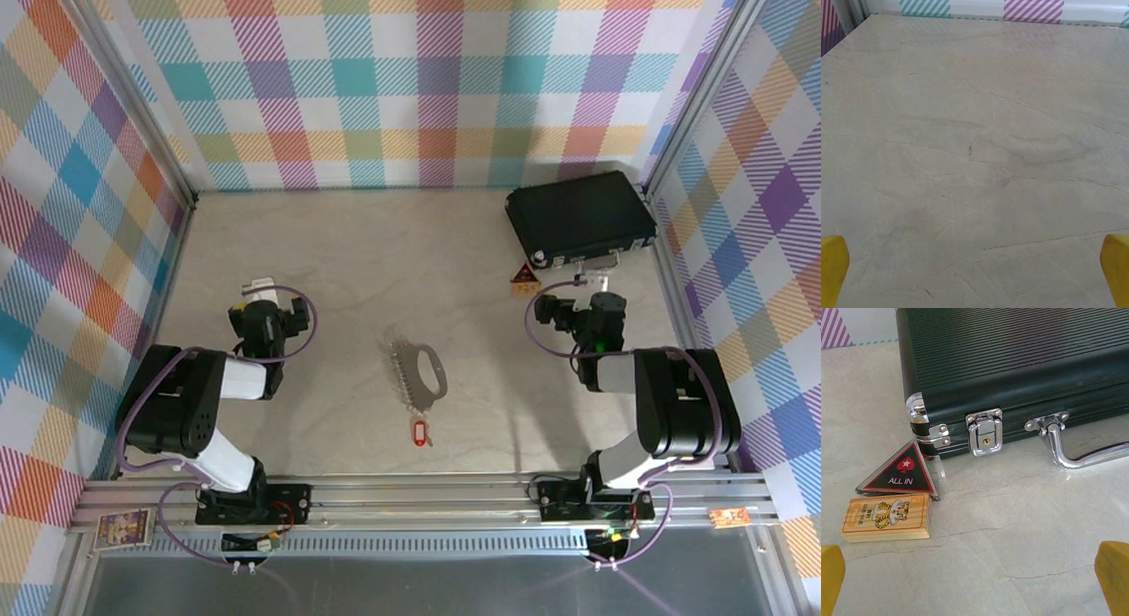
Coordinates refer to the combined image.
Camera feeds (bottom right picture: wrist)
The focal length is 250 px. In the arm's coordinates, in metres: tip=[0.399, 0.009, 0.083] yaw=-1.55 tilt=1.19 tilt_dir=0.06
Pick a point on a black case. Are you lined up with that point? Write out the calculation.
Black case: at (1033, 366)
Spot straight below the gripper: (981, 604)
Error right in the image ~ 0.047 m
Error up in the image ~ 0.135 m
Image right, in the arm's axes = (cos(yaw), sin(yaw)) = (cos(-1.55), sin(-1.55)) = (0.021, -1.000)
Image up, in the arm's axes = (-sin(yaw), cos(yaw)) = (1.000, 0.021)
Move = error right * image right + error up * image up = 0.047 * (0.021, -1.000) + 0.135 * (1.000, 0.021) = (0.136, -0.044) m
Target = tip + move = (0.399, 0.009) + (0.136, -0.044) = (0.535, -0.035) m
Length of the move = sqrt(0.136**2 + (-0.044)**2) = 0.143 m
Lined up (within 0.02 m)? 0.143 >= 0.02, so no
